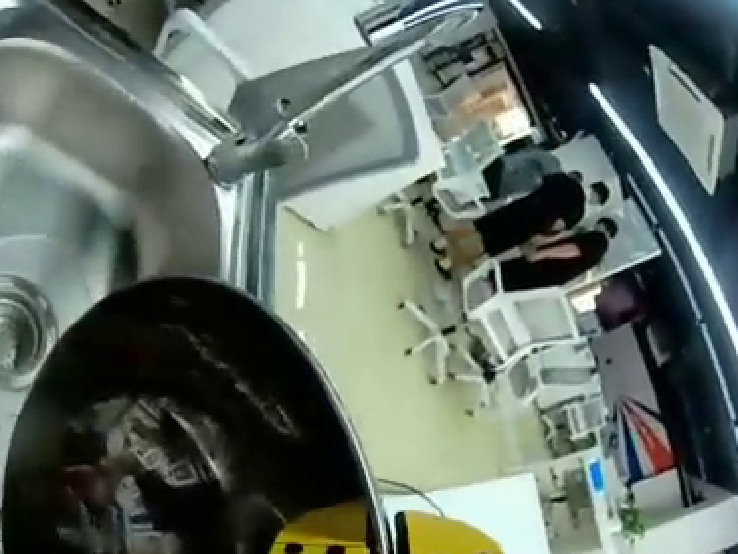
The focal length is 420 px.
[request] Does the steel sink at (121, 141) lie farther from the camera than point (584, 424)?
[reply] No
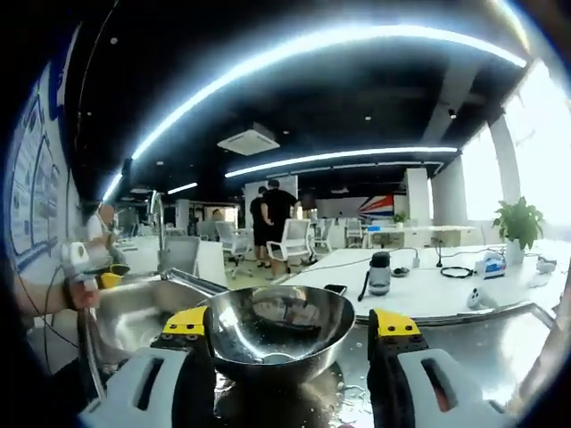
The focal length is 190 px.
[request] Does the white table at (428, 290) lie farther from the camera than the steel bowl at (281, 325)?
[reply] Yes
